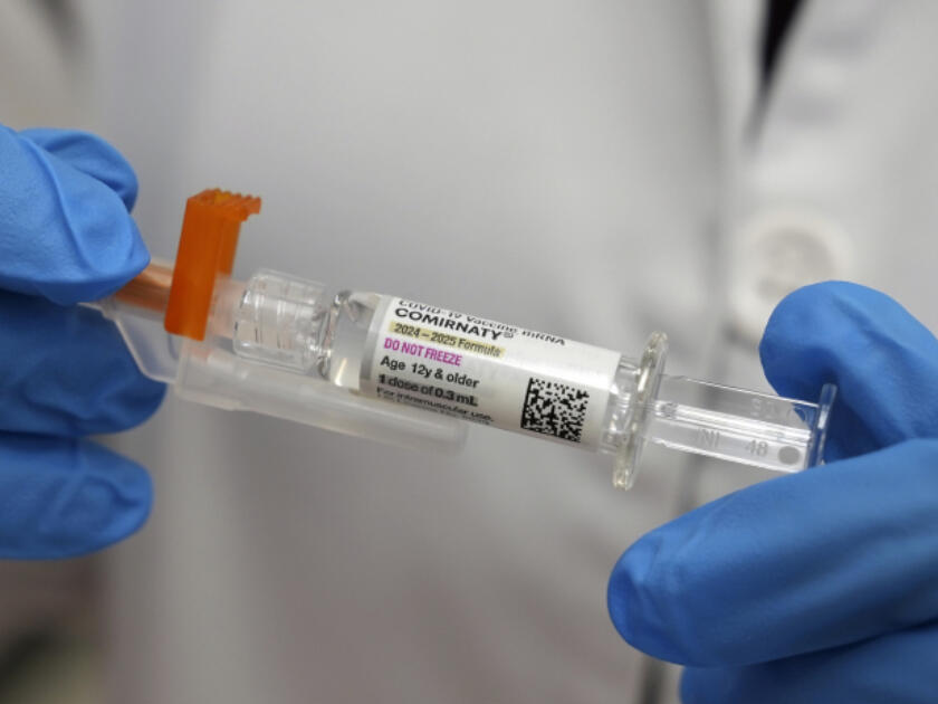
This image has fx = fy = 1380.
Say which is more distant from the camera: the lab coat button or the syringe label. the lab coat button
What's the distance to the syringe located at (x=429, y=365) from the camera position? 15.4 centimetres
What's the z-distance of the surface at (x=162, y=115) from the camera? 20.8 centimetres
